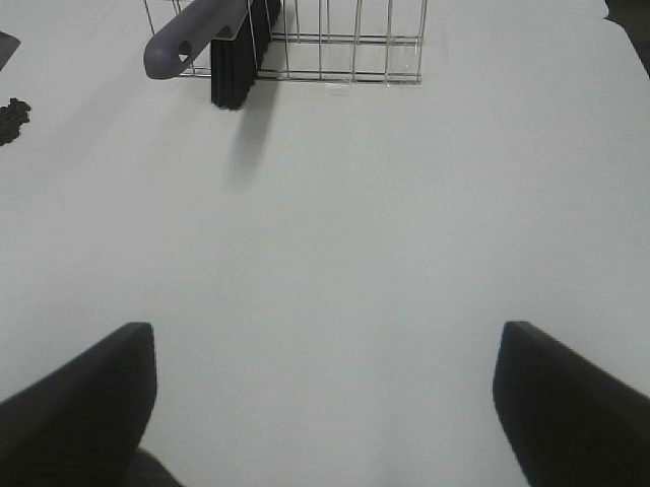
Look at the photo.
> quick check: the surface at column 476, row 44 or the surface at column 548, row 280 closer to cam?
the surface at column 548, row 280
> What's the distance to the surface at column 556, row 406 from the camera position?
94 mm
> Is the distance from the camera to the surface at column 634, row 289 smaller than the distance from the camera to the surface at column 626, row 447? True or false?
false
> If I'm looking through this camera, how far away is the surface at column 400, row 437?
329 mm
> What is the distance between the surface at column 634, row 289 and the surface at column 245, row 444, measured point to point?
310 mm
